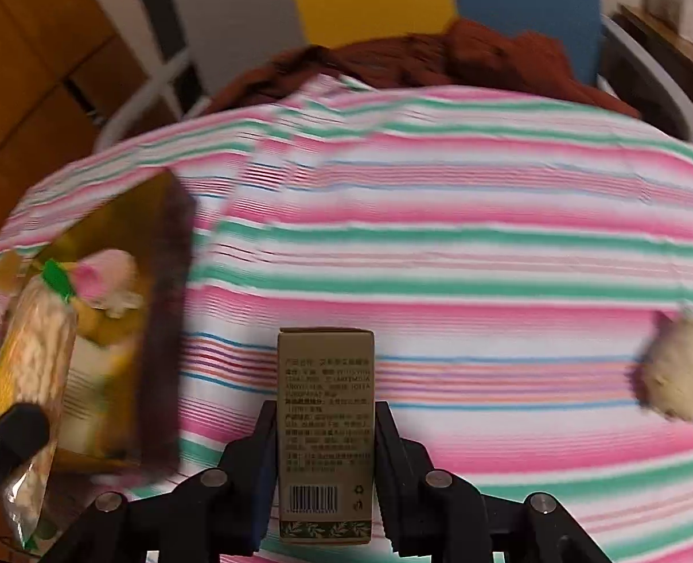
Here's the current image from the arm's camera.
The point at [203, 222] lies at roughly 33 cm from the camera.
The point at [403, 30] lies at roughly 68 cm from the camera.
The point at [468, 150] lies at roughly 30 cm from the camera.
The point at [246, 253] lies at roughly 28 cm from the camera.
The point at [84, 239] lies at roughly 34 cm from the camera.
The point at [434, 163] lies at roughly 30 cm from the camera.
